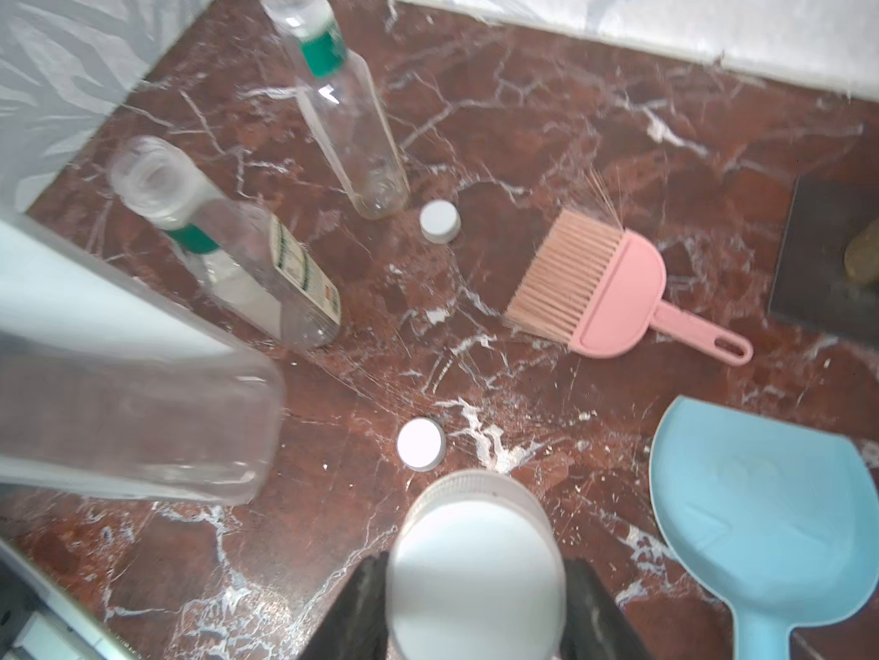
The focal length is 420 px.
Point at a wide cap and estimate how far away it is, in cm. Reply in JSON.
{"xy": [473, 595], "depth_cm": 8.7}
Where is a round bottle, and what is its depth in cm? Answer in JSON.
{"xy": [339, 103], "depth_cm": 33.2}
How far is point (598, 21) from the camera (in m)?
0.521
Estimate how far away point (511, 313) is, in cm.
38.6
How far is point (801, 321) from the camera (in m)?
0.352
